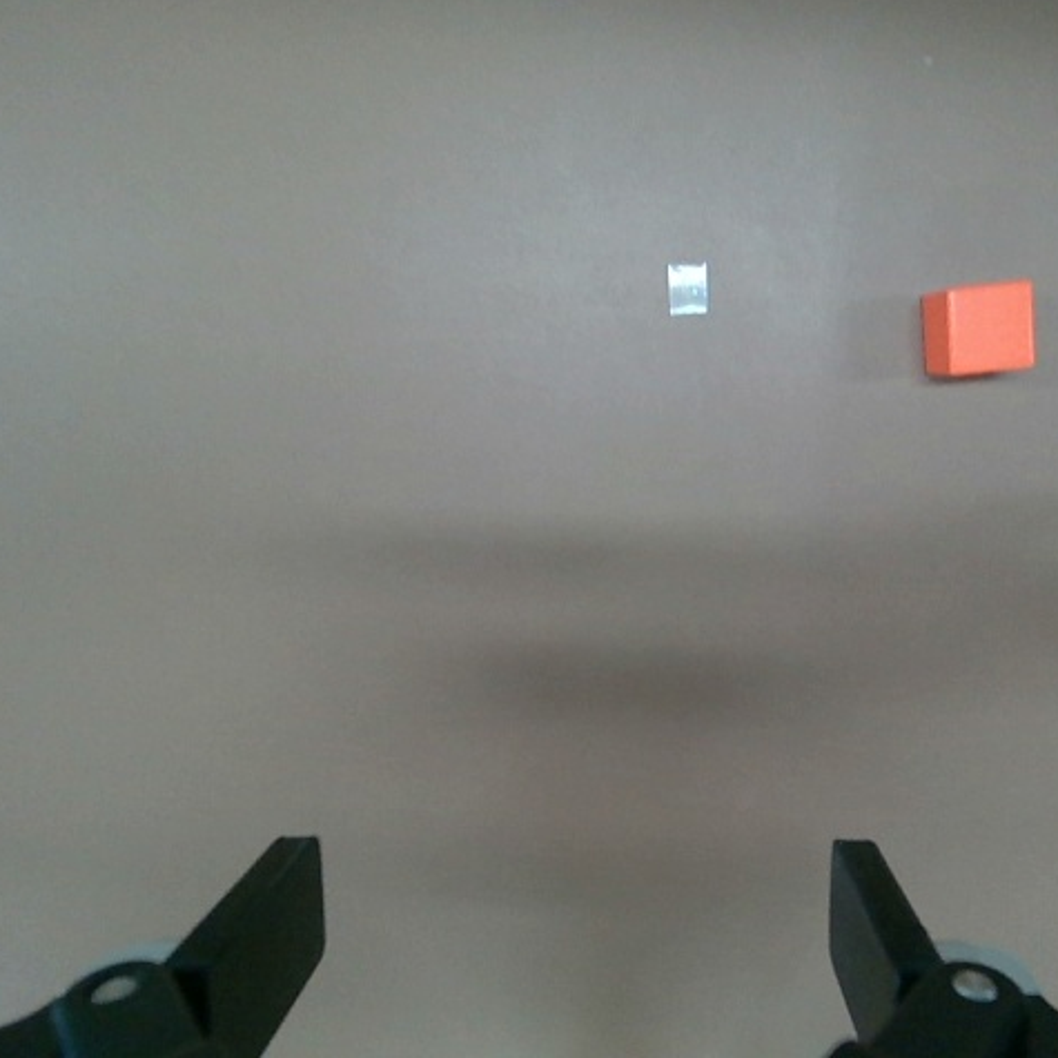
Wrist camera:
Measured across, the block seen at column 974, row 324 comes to 6cm.
